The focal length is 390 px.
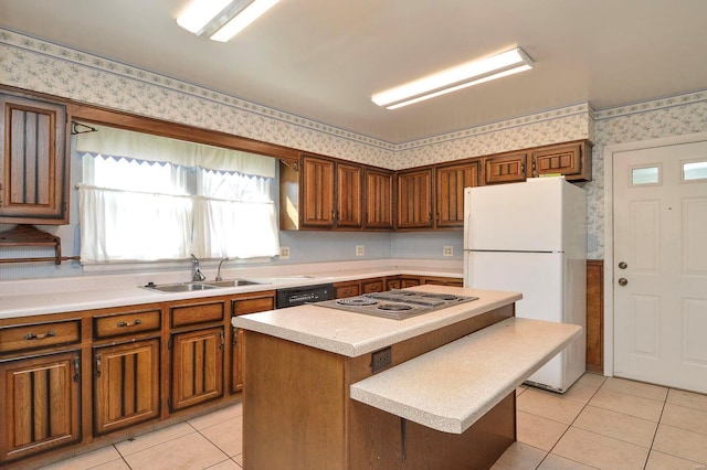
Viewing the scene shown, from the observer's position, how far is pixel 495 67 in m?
2.68

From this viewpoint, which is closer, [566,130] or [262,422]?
[262,422]

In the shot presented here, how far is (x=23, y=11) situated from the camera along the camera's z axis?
2092 mm

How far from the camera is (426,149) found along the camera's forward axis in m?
4.64

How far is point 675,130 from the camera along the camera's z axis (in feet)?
10.9

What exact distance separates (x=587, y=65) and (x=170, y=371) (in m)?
3.51

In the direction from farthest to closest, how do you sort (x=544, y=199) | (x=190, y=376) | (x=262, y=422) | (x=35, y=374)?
(x=544, y=199) > (x=190, y=376) > (x=35, y=374) > (x=262, y=422)

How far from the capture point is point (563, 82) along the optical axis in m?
3.02

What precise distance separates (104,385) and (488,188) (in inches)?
126

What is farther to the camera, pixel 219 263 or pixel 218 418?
pixel 219 263

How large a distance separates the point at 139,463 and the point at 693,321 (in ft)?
13.7

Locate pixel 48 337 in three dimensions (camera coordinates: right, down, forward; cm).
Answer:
(-163, 55, 209)

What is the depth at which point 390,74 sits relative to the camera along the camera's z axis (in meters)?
2.88

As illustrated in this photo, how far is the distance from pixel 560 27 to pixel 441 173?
2.21 m

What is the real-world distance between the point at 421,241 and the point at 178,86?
125 inches

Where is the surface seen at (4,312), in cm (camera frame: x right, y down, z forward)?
(-173, 39, 194)

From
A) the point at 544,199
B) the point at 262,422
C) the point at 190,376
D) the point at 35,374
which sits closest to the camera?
the point at 262,422

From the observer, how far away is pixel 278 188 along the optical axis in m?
3.98

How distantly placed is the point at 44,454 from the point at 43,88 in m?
2.08

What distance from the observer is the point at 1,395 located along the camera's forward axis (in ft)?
6.43

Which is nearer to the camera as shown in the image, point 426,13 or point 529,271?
point 426,13

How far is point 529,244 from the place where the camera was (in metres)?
3.24

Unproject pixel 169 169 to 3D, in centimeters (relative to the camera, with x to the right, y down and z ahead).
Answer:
(-149, -53, 317)
